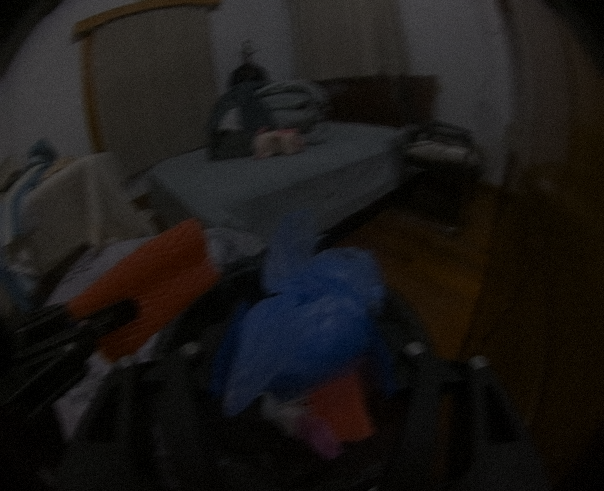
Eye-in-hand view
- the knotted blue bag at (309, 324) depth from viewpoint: 9 centimetres
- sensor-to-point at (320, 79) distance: 221 centimetres
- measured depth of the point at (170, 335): 24 centimetres
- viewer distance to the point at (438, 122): 129 centimetres
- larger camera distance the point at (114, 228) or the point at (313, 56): the point at (313, 56)
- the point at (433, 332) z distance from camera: 75 centimetres
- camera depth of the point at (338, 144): 137 centimetres
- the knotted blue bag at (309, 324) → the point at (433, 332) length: 88 centimetres
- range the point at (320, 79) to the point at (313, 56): 34 centimetres
